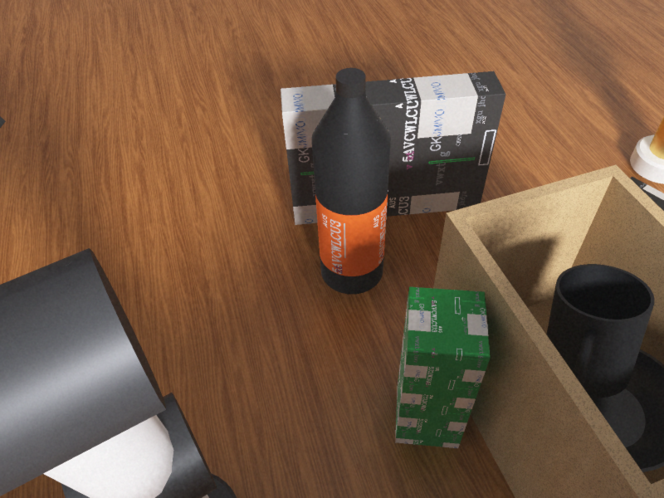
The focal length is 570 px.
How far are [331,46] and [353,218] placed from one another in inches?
25.99

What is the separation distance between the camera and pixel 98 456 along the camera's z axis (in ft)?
0.958

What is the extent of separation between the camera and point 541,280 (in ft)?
2.347

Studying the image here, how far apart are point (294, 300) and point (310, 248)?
9.4 cm

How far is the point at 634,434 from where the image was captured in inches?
22.64

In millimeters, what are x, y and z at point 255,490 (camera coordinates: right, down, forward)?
(-83, 261, 618)

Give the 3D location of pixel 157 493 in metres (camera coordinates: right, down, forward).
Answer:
(-0.124, 0.174, 0.408)

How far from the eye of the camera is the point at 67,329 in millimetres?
228

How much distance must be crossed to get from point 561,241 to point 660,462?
0.249 metres

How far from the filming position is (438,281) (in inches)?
25.48

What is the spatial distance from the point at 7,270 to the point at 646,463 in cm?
83.7

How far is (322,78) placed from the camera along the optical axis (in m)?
1.125

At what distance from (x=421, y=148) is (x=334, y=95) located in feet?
0.460

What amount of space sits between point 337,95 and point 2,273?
57.1 centimetres

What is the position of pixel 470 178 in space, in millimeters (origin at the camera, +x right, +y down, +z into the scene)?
(200, -103, 831)

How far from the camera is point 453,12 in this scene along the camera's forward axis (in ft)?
4.188

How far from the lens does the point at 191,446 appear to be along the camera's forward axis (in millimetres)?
421

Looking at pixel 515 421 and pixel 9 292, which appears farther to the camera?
pixel 515 421

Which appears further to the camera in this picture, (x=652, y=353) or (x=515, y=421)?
(x=652, y=353)

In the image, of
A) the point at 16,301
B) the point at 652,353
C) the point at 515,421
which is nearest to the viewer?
the point at 16,301

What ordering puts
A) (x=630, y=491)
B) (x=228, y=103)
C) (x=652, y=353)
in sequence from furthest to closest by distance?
(x=228, y=103) → (x=652, y=353) → (x=630, y=491)

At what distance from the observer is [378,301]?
2.539ft
